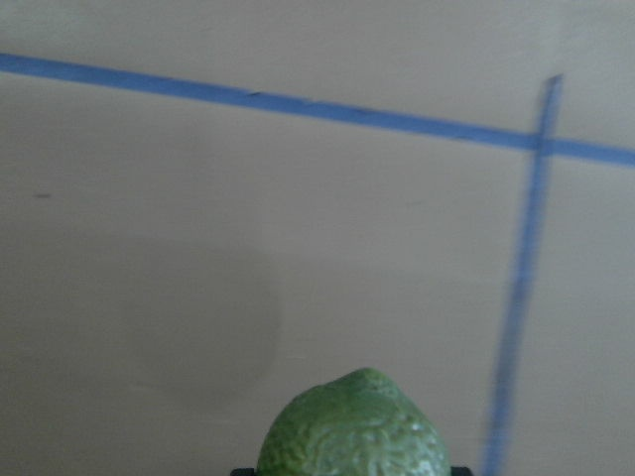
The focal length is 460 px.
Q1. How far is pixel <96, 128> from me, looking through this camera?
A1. ~0.240 metres

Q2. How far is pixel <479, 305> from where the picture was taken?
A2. ~0.250 metres

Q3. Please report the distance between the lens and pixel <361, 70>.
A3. ~0.249 metres

